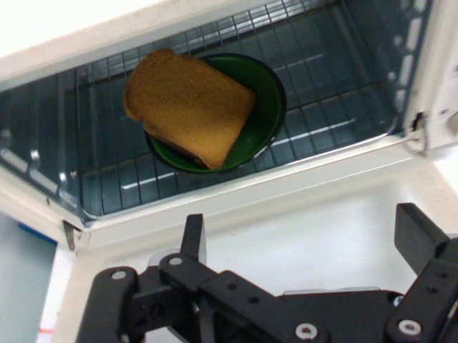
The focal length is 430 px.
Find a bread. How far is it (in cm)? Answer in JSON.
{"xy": [189, 105], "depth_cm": 49.9}
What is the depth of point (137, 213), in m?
0.52
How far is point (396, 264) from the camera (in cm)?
44.0
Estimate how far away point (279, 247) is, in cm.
47.8
